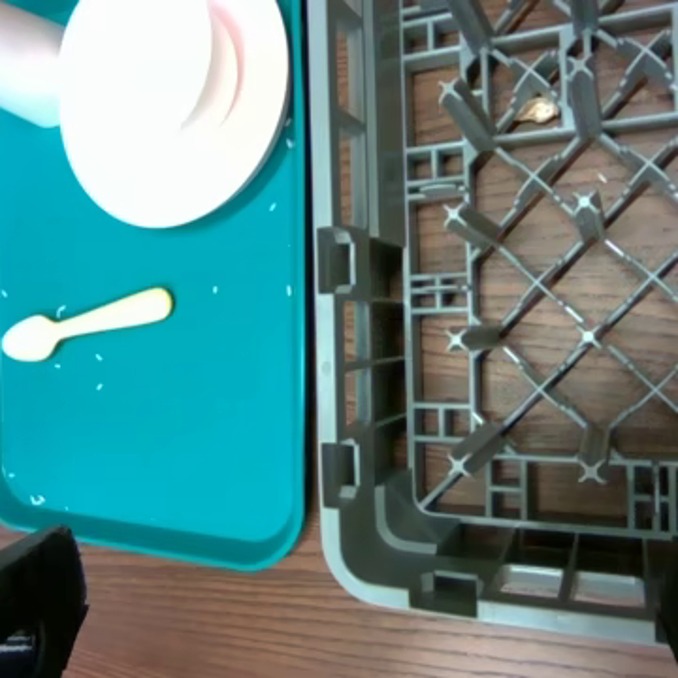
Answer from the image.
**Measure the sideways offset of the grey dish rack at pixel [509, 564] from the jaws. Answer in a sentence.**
With respect to the gripper tips, the lateral displacement of the grey dish rack is 6.3 centimeters to the right.

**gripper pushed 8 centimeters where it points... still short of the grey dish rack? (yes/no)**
yes

